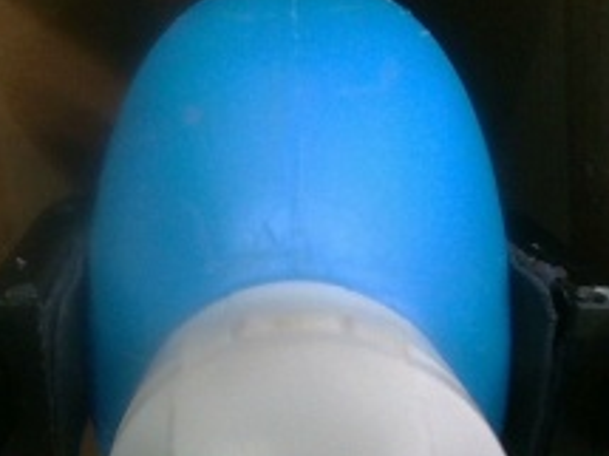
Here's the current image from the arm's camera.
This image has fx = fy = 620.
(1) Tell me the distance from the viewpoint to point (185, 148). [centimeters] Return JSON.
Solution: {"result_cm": 7.5}
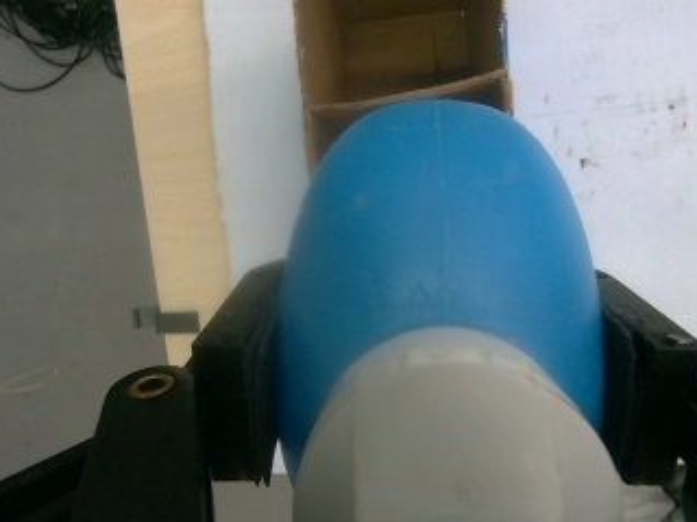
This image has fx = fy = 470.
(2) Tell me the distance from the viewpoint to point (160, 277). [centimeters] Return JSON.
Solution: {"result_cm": 46.4}
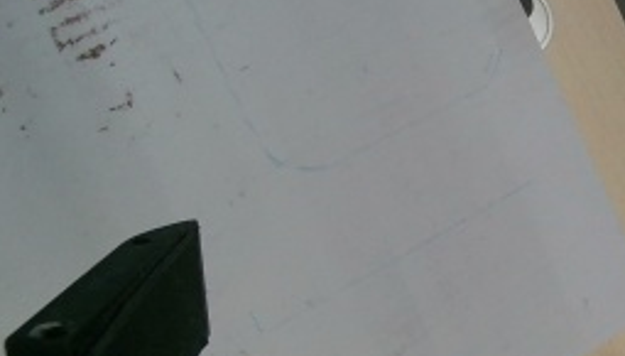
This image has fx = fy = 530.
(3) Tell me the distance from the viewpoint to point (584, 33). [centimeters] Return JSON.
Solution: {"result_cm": 38.8}
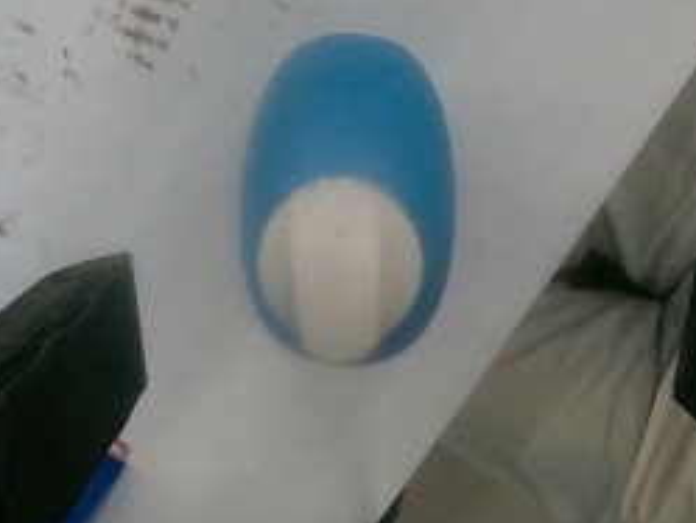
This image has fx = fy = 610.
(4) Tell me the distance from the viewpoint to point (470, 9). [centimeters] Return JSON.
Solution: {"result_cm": 28.3}
